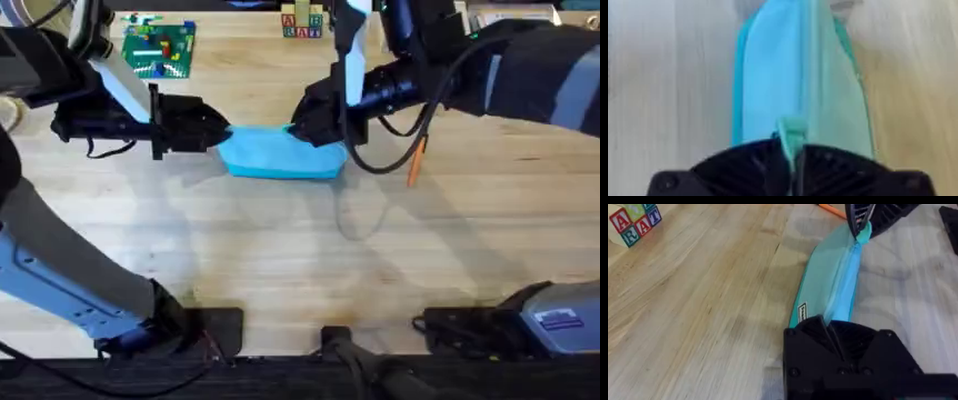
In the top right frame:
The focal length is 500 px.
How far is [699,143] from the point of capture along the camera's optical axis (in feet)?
1.075

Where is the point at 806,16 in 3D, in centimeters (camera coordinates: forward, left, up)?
(23.8, -1.1, 3.9)

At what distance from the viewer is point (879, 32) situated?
357mm

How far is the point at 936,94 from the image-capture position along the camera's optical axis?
34.0 centimetres

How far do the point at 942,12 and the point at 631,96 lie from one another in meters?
0.228

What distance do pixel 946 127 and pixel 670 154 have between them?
184mm

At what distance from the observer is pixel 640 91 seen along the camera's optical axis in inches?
13.39

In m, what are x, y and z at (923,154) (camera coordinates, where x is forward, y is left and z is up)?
(0.325, -0.092, -0.037)

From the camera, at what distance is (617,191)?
0.316 m

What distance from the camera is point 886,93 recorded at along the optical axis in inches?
13.40

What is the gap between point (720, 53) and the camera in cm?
35.1

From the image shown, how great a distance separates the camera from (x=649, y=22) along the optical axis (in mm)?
359

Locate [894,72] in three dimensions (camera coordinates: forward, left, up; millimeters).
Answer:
(346, -77, 17)

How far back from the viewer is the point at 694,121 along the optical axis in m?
0.333
